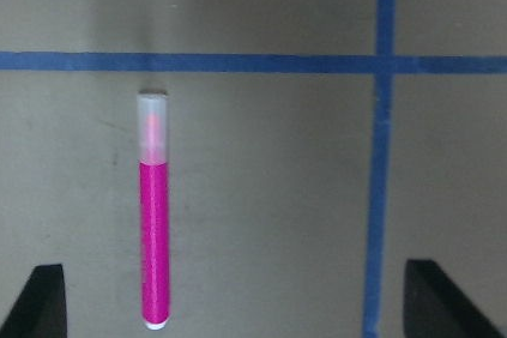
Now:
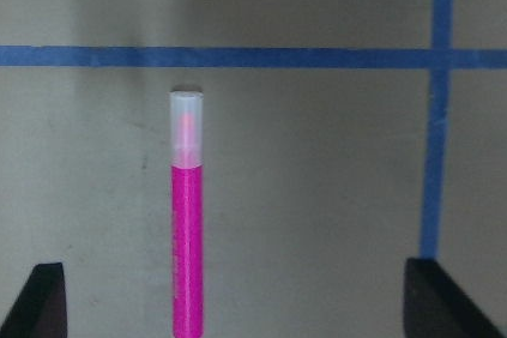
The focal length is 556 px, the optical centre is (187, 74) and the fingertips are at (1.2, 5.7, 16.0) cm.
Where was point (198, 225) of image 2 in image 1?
[164, 216]
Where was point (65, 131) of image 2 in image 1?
[42, 130]
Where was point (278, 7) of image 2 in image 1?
[235, 17]
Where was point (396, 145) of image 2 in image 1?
[344, 144]
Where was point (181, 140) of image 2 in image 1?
[147, 139]
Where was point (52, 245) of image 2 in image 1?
[31, 235]
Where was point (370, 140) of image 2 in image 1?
[321, 139]
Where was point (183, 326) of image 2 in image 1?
[152, 308]
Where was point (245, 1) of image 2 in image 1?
[204, 12]
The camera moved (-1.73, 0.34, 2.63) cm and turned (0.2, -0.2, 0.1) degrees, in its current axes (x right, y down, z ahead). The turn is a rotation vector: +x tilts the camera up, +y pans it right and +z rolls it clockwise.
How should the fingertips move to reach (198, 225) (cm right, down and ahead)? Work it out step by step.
In image 1: (164, 216)
Lens distortion: small
With the camera's turn undone = (164, 216) rotated by (-0.2, 0.2, -0.1) degrees = (166, 218)
Disparity in x = 166 - 198 = -32 px
Pixels from centre = 166 - 187 = -21 px
Depth = (focal length * move right - pixels from centre * move ahead) / disparity = (556 * (-1.73) - (-21) * 2.63) / (-32) = (-961.88 - (-55.23)) / (-32) = -906.65 / (-32) = 28.3 cm
Right of the camera = (x - centre x) * depth / focal length = (198 - 187) * 28.3 / 556 = 0.6 cm
Down from the camera = (y - centre y) * depth / focal length = (225 - 74) * 28.3 / 556 = 7.7 cm
From the fingertips = (right, down, depth) - fingertips = (0.6, 7.7, 28.3) - (1.2, 5.7, 16.0) = (-0.6, 2.0, 12.3) cm
Between the fingers? no
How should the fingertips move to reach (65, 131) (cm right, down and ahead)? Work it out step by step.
In image 1: (42, 130)
Lens distortion: small
With the camera's turn undone = (42, 130) rotated by (-0.2, 0.2, -0.1) degrees = (44, 132)
Disparity in x = 44 - 65 = -21 px
Pixels from centre = 44 - 187 = -143 px
Depth = (focal length * move right - pixels from centre * move ahead) / disparity = (556 * (-1.73) - (-143) * 2.63) / (-21) = (-961.88 - (-376.09)) / (-21) = -585.79 / (-21) = 27.9 cm
Right of the camera = (x - centre x) * depth / focal length = (65 - 187) * 27.9 / 556 = -6.1 cm
Down from the camera = (y - centre y) * depth / focal length = (131 - 74) * 27.9 / 556 = 2.9 cm
From the fingertips = (right, down, depth) - fingertips = (-6.1, 2.9, 27.9) - (1.2, 5.7, 16.0) = (-7.3, -2.8, 11.9) cm
Between the fingers? no
